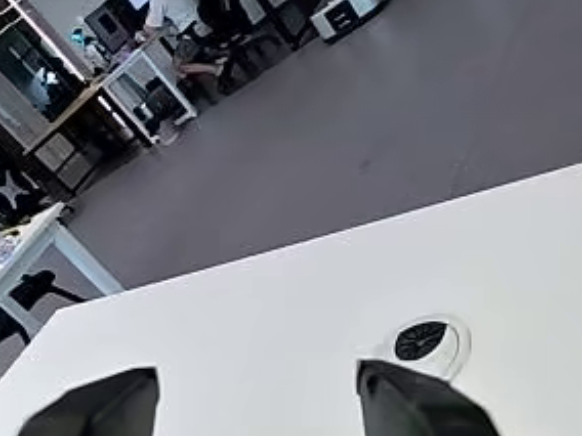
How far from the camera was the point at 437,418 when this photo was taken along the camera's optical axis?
72 millimetres

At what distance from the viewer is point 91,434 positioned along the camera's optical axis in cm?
7.1

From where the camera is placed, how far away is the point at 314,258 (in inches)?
19.59

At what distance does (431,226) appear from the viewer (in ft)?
1.399

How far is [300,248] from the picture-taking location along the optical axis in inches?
20.71

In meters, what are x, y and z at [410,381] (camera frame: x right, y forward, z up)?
(0.016, 0.083, -0.023)

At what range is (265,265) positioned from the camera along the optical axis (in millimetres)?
550

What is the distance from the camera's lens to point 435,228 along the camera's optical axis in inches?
16.54

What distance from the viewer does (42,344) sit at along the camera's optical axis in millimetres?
841

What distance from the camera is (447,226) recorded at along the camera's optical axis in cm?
41.3
